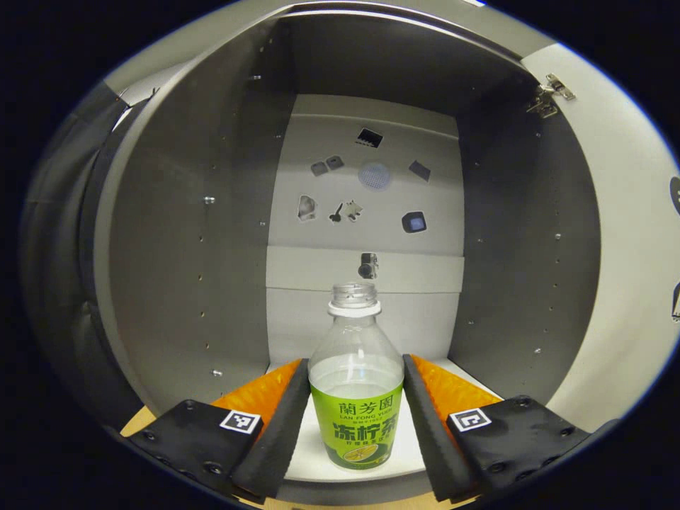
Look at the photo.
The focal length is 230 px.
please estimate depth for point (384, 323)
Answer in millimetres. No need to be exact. It's 362 millimetres away.
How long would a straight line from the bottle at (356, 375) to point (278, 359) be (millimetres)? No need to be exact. Approximately 317 millimetres.
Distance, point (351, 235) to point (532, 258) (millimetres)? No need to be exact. Roughly 279 millimetres in a straight line.
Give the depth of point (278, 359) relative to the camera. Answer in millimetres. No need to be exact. Somewhere near 361 millimetres.
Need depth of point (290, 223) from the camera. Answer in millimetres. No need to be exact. 370 millimetres, roughly.
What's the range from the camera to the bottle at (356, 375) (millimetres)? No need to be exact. I'd say 105 millimetres.
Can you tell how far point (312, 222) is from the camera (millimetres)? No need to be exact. It's 372 millimetres away.
